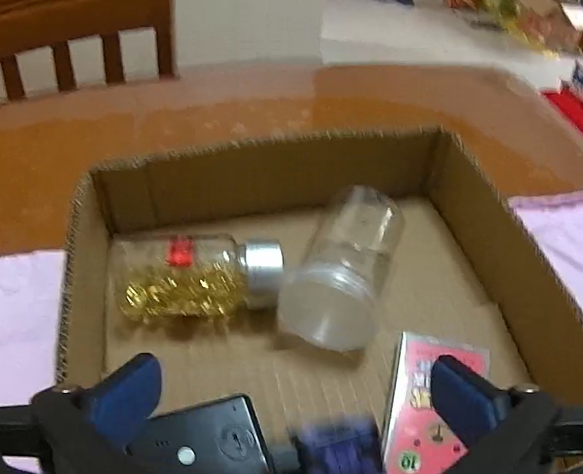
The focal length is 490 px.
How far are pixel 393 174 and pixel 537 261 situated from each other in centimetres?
13.5

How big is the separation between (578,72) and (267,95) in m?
1.61

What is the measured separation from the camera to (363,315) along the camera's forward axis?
0.25 metres

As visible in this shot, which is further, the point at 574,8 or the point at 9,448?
the point at 574,8

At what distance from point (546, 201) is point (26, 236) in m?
0.43

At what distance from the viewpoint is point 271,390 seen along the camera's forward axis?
0.25 m

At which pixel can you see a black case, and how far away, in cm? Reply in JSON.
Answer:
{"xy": [204, 445], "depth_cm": 21.6}

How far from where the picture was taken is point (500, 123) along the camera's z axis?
490mm

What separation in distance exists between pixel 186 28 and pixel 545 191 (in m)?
1.83

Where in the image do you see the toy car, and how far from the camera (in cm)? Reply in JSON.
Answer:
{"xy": [340, 455], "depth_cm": 20.1}

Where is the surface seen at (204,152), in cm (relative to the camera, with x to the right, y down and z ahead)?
(-5.5, -5.3, 30.3)

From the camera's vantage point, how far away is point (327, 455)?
0.660ft

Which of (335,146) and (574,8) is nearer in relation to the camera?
(335,146)

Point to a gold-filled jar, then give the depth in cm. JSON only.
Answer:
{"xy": [184, 280], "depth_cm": 26.2}

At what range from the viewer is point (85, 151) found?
0.42 metres

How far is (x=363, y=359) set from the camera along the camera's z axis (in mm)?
268

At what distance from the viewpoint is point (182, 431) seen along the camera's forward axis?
0.724 feet

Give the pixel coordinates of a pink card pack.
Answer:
[424,409]

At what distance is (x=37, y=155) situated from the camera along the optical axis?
41.2cm

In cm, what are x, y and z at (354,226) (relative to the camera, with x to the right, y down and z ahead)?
(3.5, -0.6, 27.4)

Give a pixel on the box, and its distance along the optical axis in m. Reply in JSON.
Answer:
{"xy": [526, 257], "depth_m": 0.257}

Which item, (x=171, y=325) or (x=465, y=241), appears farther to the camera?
(x=465, y=241)

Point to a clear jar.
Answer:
(342, 277)
